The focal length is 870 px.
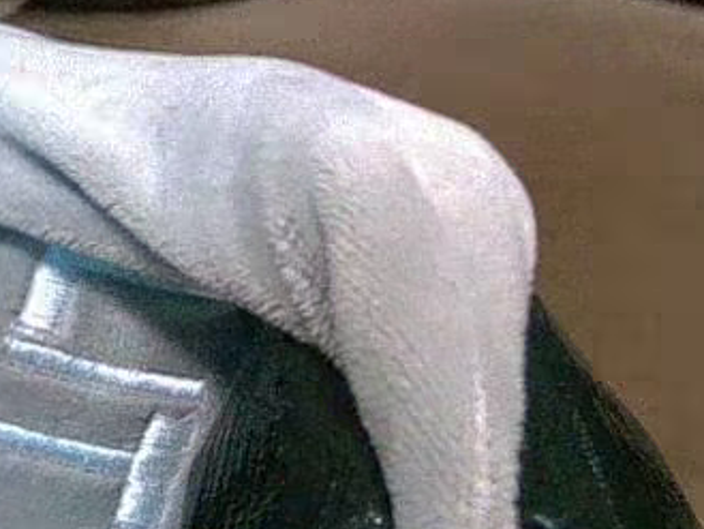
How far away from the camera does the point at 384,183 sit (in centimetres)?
6.6

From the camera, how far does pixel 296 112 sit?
0.071 metres

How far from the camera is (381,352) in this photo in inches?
2.53

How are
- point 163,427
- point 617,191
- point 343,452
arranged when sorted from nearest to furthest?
point 343,452 → point 163,427 → point 617,191

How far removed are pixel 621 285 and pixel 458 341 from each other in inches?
10.53

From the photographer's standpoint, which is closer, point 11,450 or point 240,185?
point 240,185

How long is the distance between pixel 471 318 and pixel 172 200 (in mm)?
29

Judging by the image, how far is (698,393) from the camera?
289 millimetres

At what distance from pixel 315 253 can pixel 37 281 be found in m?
0.042

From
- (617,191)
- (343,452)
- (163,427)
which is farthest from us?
(617,191)

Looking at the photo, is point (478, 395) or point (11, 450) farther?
point (11, 450)

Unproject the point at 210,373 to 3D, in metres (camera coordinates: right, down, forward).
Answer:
(-0.015, 0.012, 0.093)

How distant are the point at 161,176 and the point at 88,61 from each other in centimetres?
2.1

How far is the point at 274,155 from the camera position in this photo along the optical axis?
7.0cm

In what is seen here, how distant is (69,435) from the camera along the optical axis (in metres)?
0.099

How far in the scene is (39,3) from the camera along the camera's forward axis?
1.532 feet

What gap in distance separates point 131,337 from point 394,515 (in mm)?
42

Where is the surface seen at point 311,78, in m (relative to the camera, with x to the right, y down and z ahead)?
(-0.004, -0.016, 0.075)

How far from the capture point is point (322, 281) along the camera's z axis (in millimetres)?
67

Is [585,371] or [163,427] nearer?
[585,371]

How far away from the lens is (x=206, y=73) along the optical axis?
0.267 feet

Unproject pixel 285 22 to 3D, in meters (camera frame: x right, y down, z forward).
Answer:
(-0.036, -0.130, 0.458)

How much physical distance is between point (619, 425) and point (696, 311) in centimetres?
26.4
